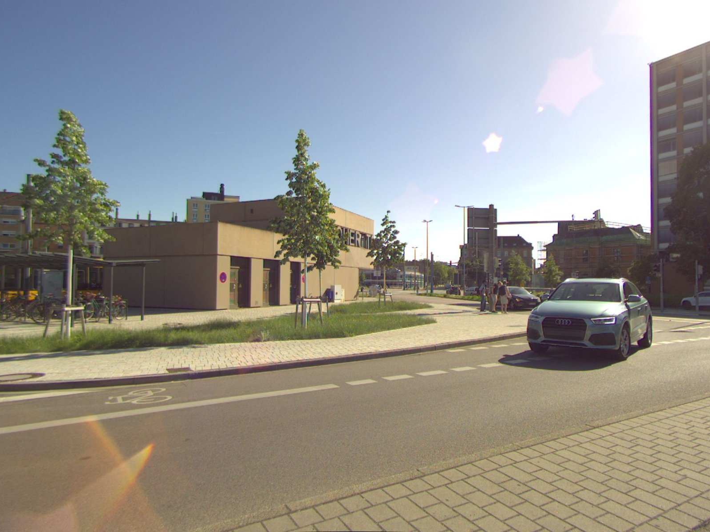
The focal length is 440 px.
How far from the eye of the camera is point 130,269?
1015 inches

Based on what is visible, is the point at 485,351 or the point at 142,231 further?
the point at 142,231

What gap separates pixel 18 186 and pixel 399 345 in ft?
33.1

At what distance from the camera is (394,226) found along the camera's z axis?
26.8 m

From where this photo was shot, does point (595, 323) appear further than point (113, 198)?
No

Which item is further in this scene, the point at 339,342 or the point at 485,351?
the point at 339,342

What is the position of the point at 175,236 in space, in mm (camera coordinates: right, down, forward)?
(-10026, -1600, 24380)

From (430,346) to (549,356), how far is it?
258 centimetres

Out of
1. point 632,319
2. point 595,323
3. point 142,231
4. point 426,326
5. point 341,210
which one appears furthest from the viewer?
point 341,210

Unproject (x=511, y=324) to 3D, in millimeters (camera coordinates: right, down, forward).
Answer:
(5298, 1901, 14755)

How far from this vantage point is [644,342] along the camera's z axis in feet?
33.9

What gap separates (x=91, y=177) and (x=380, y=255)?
58.0 feet

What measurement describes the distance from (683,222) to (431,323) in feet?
143

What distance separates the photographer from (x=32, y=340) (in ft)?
34.4

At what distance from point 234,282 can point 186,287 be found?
8.42ft

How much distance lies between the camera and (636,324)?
943 cm

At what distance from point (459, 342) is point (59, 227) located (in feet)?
35.1

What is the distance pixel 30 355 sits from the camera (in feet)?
28.9

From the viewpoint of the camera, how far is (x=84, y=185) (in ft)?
36.8

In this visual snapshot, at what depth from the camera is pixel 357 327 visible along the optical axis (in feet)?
43.2

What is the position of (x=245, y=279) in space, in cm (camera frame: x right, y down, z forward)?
(-648, 79, 2590)

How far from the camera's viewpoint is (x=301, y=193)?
1353 cm

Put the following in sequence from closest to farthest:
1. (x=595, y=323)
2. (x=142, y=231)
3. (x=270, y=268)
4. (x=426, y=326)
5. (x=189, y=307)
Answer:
(x=595, y=323) → (x=426, y=326) → (x=189, y=307) → (x=142, y=231) → (x=270, y=268)
